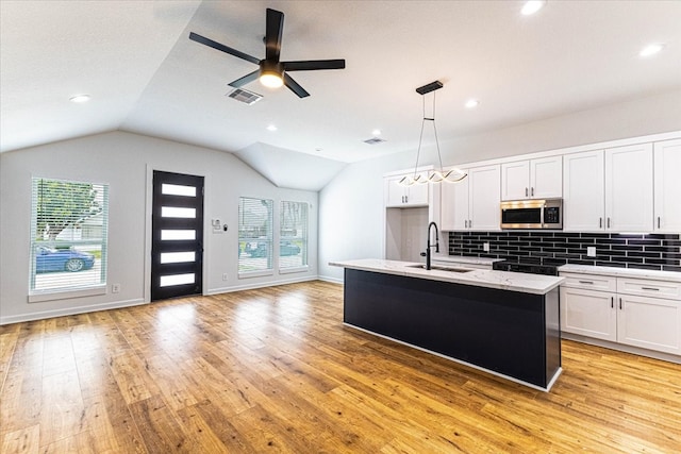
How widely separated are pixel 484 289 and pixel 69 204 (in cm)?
580

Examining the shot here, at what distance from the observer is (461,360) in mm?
3012

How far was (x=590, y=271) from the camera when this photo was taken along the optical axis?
11.4ft

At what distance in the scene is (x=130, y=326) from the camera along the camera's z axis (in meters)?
4.07

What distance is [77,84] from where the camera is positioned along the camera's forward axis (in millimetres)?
2779

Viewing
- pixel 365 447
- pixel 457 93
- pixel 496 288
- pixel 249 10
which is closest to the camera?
pixel 365 447

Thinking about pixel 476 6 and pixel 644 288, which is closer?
pixel 476 6

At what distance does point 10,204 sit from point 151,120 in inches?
84.9

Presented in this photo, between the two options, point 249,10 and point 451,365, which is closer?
point 249,10

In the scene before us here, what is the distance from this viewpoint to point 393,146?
5.73 m

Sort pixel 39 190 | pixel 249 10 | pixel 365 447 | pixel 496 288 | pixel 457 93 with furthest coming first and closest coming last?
pixel 39 190 → pixel 457 93 → pixel 496 288 → pixel 249 10 → pixel 365 447

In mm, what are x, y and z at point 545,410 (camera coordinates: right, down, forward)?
(1485, 1335, 2225)

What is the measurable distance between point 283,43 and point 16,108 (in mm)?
2571

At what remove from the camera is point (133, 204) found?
520 centimetres

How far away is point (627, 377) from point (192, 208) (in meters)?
6.51

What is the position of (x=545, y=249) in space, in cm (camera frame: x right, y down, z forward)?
(290, 32, 434)

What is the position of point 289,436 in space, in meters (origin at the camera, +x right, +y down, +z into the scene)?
(-0.32, 1.34, 1.96)

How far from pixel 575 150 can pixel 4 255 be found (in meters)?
7.56

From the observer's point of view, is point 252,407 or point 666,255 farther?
point 666,255

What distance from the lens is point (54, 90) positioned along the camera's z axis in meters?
2.76

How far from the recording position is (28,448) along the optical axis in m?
1.83

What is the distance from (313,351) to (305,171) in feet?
14.6

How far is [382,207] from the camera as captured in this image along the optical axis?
6.25 metres
